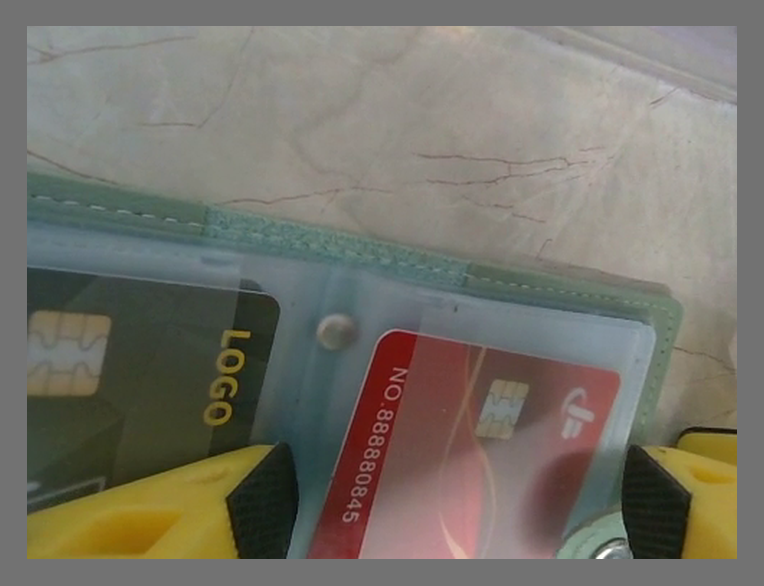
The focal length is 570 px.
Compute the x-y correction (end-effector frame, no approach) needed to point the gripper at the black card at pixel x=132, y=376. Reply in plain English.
The lateral and vertical move bringing the gripper in line with the black card at pixel x=132, y=376 is 0.05 m to the left and 0.02 m up.

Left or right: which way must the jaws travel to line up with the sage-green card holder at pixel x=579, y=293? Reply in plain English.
To grasp the sage-green card holder at pixel x=579, y=293, the jaws have to slide right.

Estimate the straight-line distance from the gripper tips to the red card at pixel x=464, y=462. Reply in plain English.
The Euclidean distance from the gripper fingertips to the red card at pixel x=464, y=462 is 0.02 m.

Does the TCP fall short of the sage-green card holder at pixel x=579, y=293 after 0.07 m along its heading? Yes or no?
no

